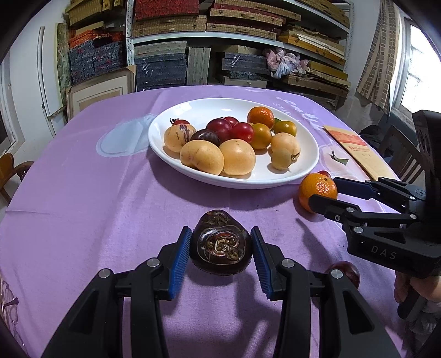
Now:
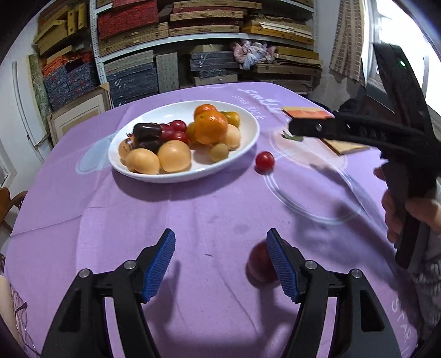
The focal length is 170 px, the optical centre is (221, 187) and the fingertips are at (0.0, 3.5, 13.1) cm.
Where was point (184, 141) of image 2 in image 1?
[248, 142]
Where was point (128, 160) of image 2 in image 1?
[187, 151]
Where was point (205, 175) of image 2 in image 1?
[273, 186]
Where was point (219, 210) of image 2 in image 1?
[284, 227]
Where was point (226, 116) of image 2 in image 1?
[283, 124]
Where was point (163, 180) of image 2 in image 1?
[222, 183]
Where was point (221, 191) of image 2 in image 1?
[284, 207]
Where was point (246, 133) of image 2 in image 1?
[304, 146]
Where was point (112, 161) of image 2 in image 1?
[157, 148]
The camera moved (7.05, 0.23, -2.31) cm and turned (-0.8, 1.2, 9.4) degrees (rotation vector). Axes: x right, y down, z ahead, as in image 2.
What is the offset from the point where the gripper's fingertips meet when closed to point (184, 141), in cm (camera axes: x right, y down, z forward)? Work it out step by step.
Same point in image 1: (248, 142)
Lens distortion: small
Corrected for the turn = (248, 142) rotated by (0.8, -1.2, -9.4) degrees = (237, 136)
Disparity in x = 237 - 184 = 53 px
Pixels from centre = 237 - 221 = 16 px
Depth = (focal length * move right - pixels from centre * move ahead) / disparity = (170 * 7.05 - 16 * (-2.31)) / 53 = (1198.5 - (-36.96)) / 53 = 1235.46 / 53 = 23.3 cm
Right of the camera ~ -5.4 cm
Down from the camera ~ -6.6 cm
From the fingertips = (right, down, depth) - fingertips = (-5.4, -6.6, 23.3) - (0.0, 3.5, 13.1) = (-5.4, -10.1, 10.2) cm
Between the fingers? no
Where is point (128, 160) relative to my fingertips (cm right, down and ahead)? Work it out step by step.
Same point in image 1: (187, 151)
Lens distortion: too large to triangulate
Depth by eye ~ 18.0 cm
Right of the camera ~ -11.2 cm
Down from the camera ~ -3.3 cm
From the fingertips = (right, down, depth) - fingertips = (-11.2, -3.3, 18.0) - (0.0, 3.5, 13.1) = (-11.2, -6.8, 4.9) cm
Between the fingers? no
